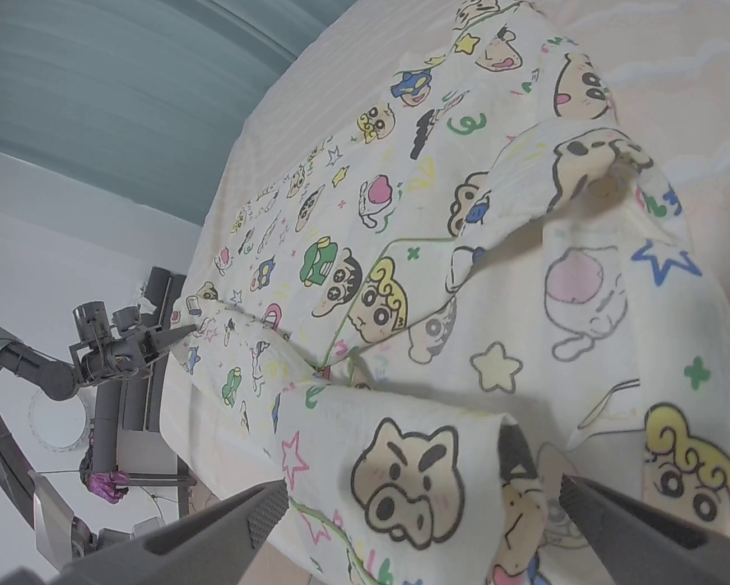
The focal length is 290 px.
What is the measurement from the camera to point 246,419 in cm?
25.6

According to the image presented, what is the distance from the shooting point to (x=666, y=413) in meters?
0.050

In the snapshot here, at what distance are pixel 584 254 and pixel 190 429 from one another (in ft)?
1.985

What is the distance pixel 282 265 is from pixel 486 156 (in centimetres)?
23.4

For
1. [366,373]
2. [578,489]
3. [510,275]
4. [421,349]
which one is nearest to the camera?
[578,489]

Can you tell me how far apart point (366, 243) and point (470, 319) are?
0.108 m

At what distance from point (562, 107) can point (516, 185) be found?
2.46 inches

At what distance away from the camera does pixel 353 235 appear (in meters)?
0.223

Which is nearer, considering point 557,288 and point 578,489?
point 578,489

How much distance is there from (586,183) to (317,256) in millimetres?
221

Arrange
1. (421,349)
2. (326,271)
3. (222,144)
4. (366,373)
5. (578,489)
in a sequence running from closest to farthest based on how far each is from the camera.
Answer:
1. (578,489)
2. (421,349)
3. (366,373)
4. (326,271)
5. (222,144)

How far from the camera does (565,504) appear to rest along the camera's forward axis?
0.215ft

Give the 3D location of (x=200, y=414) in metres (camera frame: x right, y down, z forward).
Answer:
(-0.270, 0.183, 0.415)

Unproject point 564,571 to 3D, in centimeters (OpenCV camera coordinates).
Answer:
(6.7, 9.7, 5.7)

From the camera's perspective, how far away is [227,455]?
0.985 ft

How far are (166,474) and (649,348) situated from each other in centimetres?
269.8

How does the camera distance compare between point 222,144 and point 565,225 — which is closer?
point 565,225

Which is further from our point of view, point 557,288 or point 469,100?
point 469,100

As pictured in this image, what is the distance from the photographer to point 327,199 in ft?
0.916

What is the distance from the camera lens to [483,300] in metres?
0.122

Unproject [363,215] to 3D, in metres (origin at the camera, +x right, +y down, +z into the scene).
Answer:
(-0.002, -0.058, 0.221)

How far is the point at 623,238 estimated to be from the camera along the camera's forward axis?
0.253ft

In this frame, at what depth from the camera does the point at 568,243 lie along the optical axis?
9.1 cm
